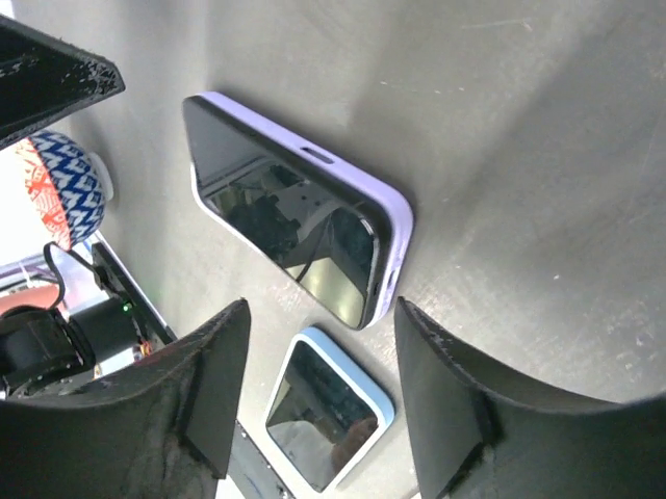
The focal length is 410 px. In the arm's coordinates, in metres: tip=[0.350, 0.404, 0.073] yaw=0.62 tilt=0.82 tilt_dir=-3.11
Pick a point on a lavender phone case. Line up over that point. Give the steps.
Lavender phone case: at (393, 203)
Going straight down, the gripper lands at: (373, 276)
Error right in the picture ~ 0.001 m
Error up in the picture ~ 0.030 m
Picture right, in the arm's axes = (cos(yaw), sin(yaw)) = (cos(0.62), sin(0.62)) = (0.814, 0.581)
Picture up, in the arm's axes = (-sin(yaw), cos(yaw)) = (-0.581, 0.814)
Move = error right * picture right + error up * picture up = 0.001 * (0.814, 0.581) + 0.030 * (-0.581, 0.814) = (-0.017, 0.025) m
New position = tip + move = (0.350, 0.404) + (-0.017, 0.025) = (0.333, 0.429) m
Length of the move = sqrt((-0.017)**2 + 0.025**2) = 0.030 m
Lined up before the move (within 0.02 m)? 0.030 >= 0.02, so no
